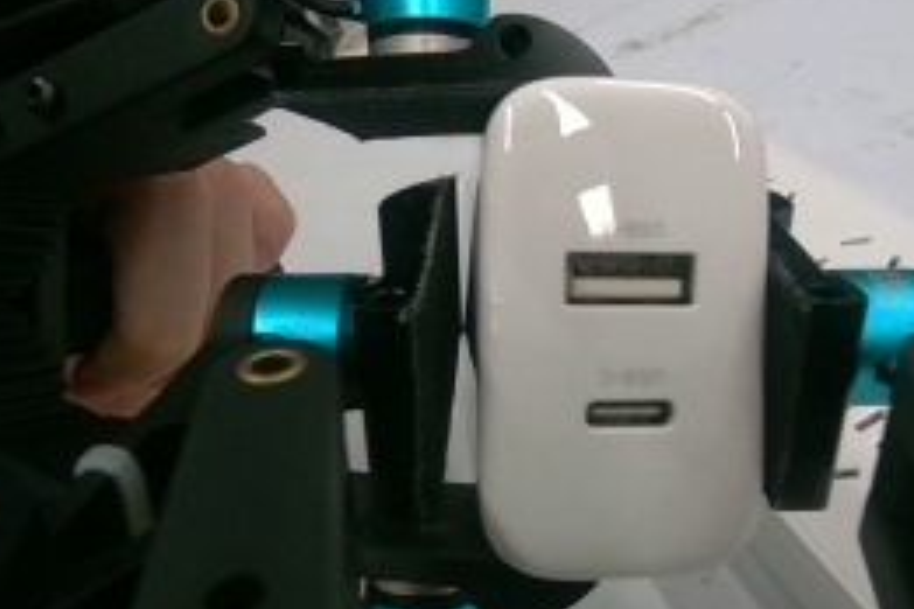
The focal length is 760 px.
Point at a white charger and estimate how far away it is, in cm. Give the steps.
Location: (625, 204)
Opposite edges: (476, 326), (760, 333)
Size in the image = sqrt((760 - 476)^2 + (333 - 326)^2) = 284 px
True size: about 3.2 cm
Distance = focal length * true size / size in the image = 760 * 3.2 / 284 = 8.6 cm
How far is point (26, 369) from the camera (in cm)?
11.3
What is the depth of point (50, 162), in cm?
10.3
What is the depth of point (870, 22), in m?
0.367
